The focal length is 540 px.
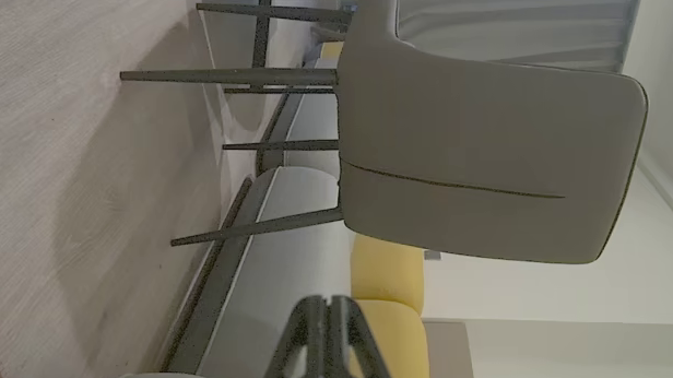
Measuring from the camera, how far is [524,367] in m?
2.483

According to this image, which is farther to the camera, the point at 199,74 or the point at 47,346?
the point at 199,74

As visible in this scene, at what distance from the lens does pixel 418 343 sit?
208.7 cm

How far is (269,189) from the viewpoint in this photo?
174.5 cm

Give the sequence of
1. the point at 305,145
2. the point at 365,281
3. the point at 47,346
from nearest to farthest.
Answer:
the point at 47,346 → the point at 305,145 → the point at 365,281

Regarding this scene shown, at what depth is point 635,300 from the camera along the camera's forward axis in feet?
8.354

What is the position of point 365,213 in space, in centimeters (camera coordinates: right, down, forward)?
(6.1, 5.2, 114.0)

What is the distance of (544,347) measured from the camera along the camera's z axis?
2527mm

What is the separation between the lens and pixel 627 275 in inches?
106.57

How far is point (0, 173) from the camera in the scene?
2.258 ft

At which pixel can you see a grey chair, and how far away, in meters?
(484,152), 0.967 meters

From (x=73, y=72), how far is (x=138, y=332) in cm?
50.2

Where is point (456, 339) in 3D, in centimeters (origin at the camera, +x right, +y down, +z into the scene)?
(57.5, 72.2, 250.9)

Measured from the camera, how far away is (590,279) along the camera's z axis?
2.685 metres

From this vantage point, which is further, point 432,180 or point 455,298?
point 455,298

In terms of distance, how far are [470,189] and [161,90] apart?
68.8cm

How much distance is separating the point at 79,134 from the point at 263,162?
3.843 feet

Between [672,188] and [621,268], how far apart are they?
92.3 centimetres
